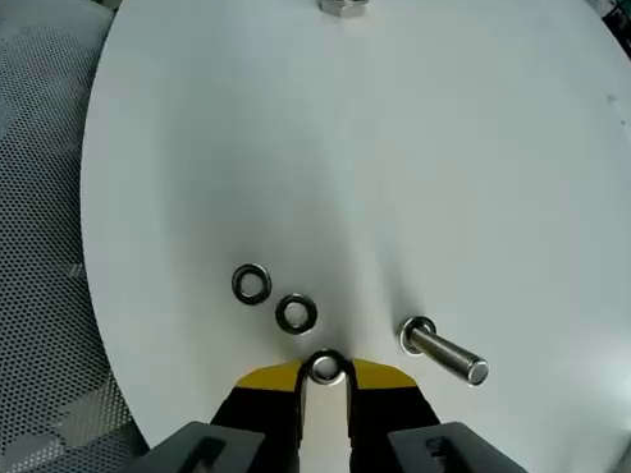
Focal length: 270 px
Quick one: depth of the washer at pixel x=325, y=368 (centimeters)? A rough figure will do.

About 12 centimeters.

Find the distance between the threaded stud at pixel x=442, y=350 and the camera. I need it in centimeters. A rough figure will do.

8 centimeters or so.

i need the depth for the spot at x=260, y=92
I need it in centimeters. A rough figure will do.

About 13 centimeters.

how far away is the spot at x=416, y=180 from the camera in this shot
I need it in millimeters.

Looks like 130 millimeters.

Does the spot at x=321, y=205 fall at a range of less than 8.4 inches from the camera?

yes

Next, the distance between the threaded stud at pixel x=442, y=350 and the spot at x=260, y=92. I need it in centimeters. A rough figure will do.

Around 15 centimeters, point to point.

